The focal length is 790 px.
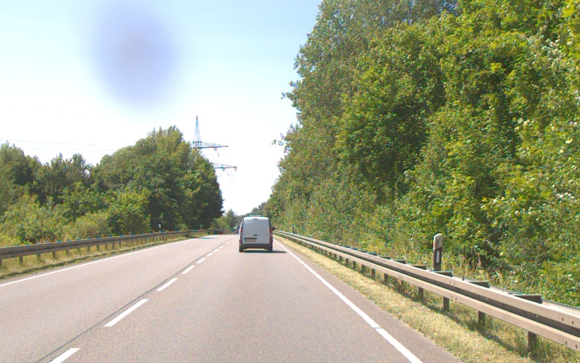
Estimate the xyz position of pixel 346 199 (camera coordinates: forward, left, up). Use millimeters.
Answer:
(50280, -3572, -1121)

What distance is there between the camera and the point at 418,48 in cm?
3874

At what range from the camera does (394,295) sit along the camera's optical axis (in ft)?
50.7

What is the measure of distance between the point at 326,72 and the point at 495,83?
87.7 feet

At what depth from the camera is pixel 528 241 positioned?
17.6 metres

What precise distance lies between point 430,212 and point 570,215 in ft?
47.3

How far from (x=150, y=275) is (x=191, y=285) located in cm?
376

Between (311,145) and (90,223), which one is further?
(311,145)

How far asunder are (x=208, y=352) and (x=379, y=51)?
36.3 m

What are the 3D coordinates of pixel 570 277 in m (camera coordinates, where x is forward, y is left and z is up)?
(12.19, -4.33, -1.41)

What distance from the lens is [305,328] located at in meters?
11.2

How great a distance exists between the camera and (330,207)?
5192 cm

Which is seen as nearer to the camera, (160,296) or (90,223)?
(160,296)

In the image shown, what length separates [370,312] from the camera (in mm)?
13374

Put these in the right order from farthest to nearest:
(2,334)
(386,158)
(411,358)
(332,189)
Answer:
(332,189) → (386,158) → (2,334) → (411,358)

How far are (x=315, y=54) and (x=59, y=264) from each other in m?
33.7

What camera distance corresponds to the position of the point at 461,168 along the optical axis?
2469 cm

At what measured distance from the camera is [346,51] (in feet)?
186

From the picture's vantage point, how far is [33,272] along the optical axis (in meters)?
22.6

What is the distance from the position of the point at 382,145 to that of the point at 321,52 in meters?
20.0

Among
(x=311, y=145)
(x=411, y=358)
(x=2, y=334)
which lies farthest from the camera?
(x=311, y=145)

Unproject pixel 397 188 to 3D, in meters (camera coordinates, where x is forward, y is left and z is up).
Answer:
(39.26, -5.34, -0.33)
